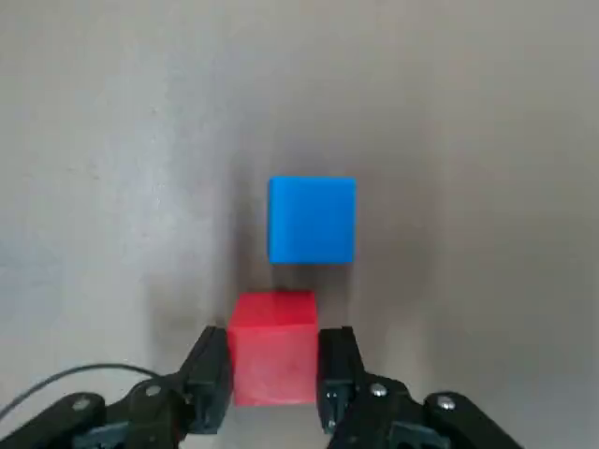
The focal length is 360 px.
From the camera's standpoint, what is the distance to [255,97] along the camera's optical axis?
0.173 metres

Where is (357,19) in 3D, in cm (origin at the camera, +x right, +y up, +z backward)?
(2.7, 10.3, -17.6)

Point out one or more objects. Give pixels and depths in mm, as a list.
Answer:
- red magnetic block (273, 360): 131 mm
- blue magnetic block (313, 220): 145 mm

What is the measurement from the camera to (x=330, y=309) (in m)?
0.186

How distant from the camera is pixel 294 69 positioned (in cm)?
17.4

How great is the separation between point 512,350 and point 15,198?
26.5 centimetres

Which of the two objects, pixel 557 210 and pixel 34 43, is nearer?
pixel 34 43

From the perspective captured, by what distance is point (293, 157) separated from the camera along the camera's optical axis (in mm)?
178

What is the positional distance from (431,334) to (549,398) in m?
0.084

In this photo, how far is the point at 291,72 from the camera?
174mm

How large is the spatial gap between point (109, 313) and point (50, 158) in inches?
3.04

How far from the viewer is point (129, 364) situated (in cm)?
17.6

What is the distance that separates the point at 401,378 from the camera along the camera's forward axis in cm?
19.4

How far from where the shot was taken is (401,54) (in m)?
0.180

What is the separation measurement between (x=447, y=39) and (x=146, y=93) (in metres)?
0.151

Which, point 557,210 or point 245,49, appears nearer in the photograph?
point 245,49

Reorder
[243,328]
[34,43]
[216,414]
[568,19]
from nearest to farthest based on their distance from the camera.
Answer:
[216,414], [243,328], [34,43], [568,19]

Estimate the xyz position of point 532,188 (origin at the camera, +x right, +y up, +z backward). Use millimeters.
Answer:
(124, 22, -195)
